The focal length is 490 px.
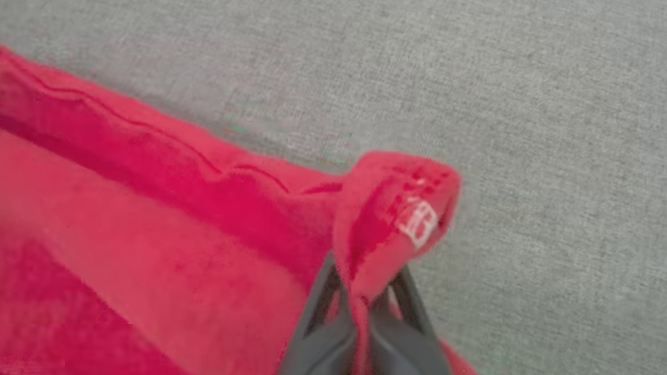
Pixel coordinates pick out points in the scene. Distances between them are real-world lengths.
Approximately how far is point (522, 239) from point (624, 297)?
0.140ft

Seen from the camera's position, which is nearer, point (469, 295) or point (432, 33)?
point (469, 295)

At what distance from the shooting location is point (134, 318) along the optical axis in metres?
0.175

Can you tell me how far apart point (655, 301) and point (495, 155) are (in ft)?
0.265

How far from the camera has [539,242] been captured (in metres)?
0.189

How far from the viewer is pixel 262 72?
0.693 ft

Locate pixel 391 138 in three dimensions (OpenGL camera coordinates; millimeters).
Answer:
(24, 20, -202)

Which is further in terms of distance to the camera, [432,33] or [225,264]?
[432,33]

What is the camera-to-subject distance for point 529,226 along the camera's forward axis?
0.191 metres

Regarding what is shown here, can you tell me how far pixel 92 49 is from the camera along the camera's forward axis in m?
0.216

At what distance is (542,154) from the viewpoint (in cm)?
20.1

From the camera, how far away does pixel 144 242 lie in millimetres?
180

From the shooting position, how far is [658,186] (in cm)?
19.8

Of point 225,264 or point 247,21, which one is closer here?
point 225,264

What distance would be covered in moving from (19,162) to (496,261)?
185 mm

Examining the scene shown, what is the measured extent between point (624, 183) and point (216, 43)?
18.1cm

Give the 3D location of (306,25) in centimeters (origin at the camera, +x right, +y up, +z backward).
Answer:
(-1.2, 7.2, -22.0)

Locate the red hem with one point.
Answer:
(398, 202)
